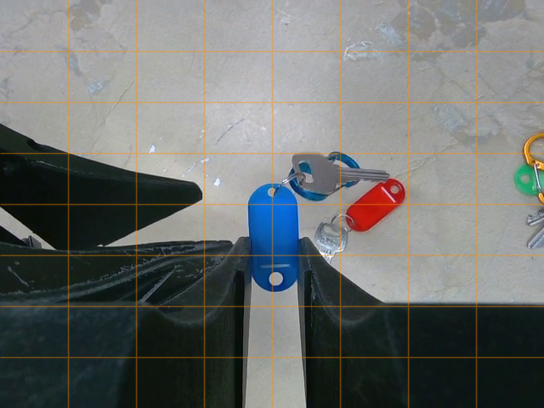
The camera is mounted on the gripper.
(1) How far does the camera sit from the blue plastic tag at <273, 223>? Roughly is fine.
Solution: 6 inches
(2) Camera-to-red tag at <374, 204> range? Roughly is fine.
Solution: 10 inches
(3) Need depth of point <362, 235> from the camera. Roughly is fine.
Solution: 10 inches
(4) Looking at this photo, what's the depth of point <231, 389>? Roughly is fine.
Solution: 3 inches
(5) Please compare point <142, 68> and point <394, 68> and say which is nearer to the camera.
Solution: point <394, 68>
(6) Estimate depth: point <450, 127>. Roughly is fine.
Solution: 9 inches
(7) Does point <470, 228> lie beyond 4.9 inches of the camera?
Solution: yes
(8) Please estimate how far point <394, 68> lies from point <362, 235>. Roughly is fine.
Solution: 5 inches
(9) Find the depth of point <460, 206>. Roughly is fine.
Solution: 9 inches
